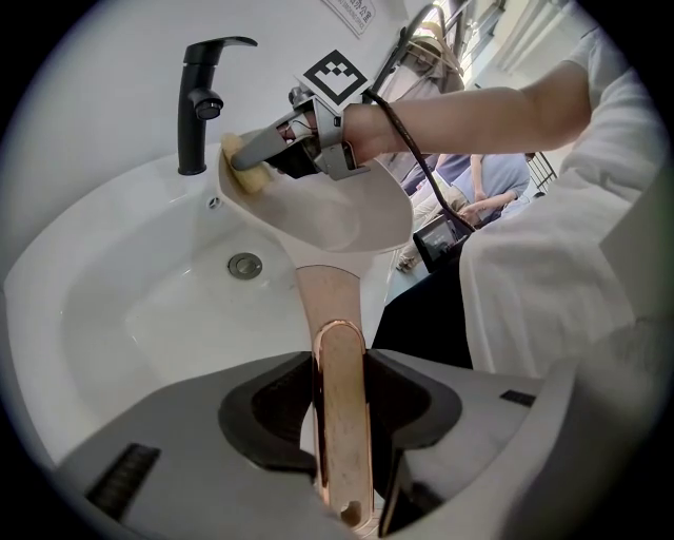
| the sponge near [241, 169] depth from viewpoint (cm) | 16.0 |
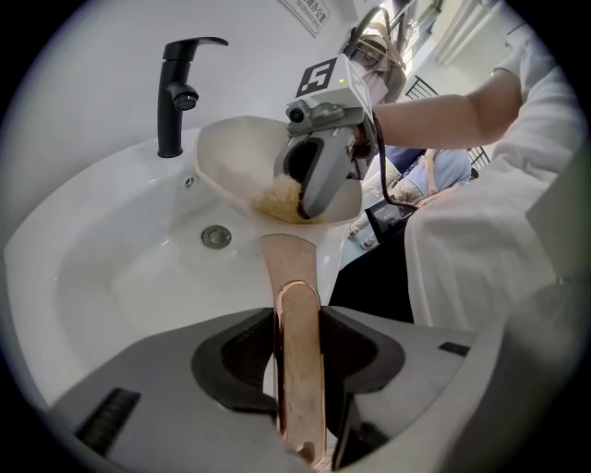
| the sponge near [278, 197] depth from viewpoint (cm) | 11.4 |
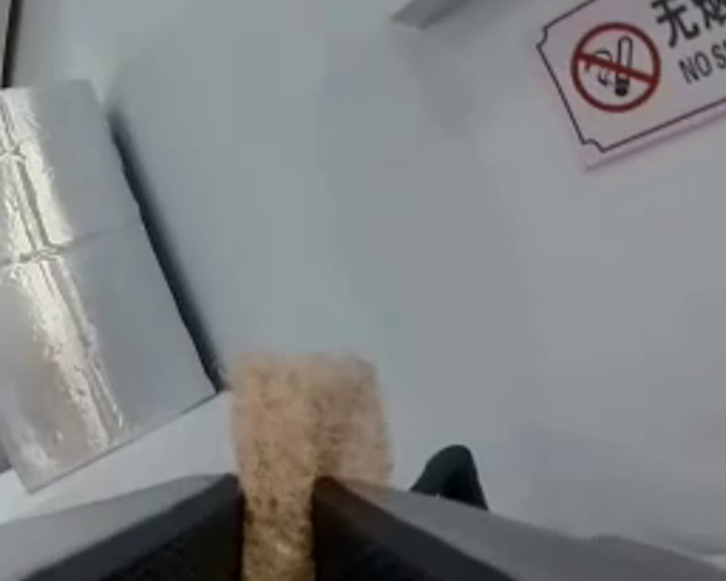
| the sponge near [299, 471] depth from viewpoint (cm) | 10.2 |
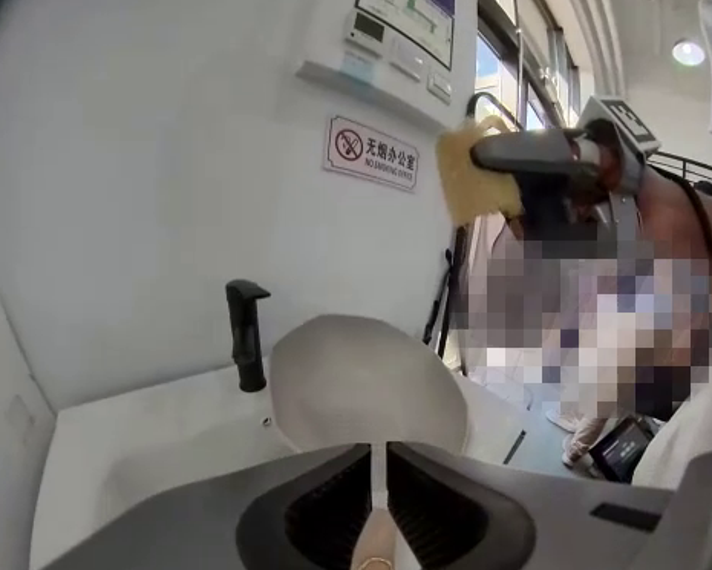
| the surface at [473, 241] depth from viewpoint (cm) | 79.6 |
